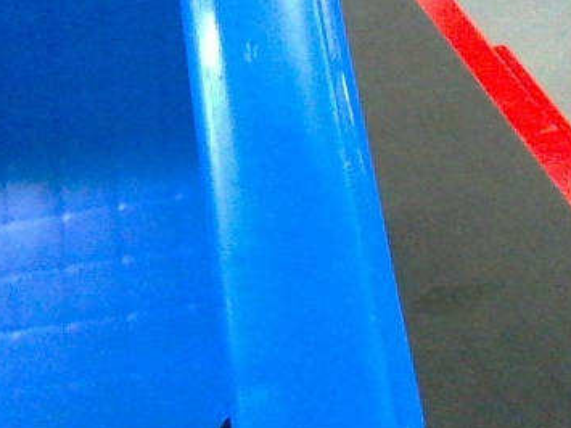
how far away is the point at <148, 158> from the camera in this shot About 246 millimetres from the camera.
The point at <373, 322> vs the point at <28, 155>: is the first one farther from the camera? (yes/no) no
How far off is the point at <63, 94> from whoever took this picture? It's about 251 millimetres away.
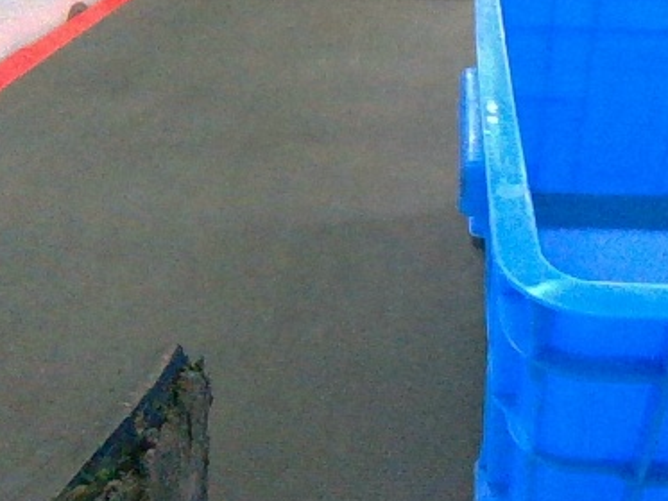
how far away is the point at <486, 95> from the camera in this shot About 302 millimetres from the camera.
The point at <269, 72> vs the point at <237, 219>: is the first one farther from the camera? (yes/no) yes
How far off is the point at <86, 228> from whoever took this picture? It's about 553 millimetres away.
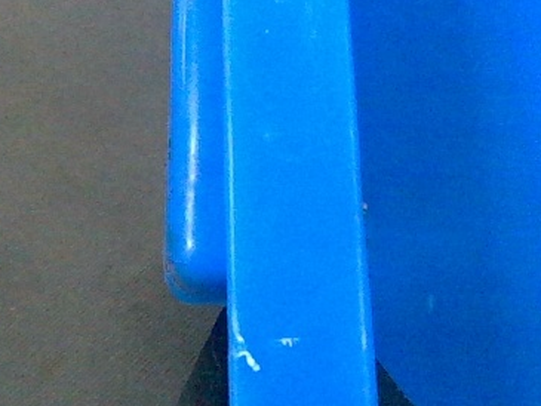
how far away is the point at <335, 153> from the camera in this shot About 67 millimetres from the camera.
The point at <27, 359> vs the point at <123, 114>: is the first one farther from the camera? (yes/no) no
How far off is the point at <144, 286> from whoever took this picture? It's about 386 millimetres away.
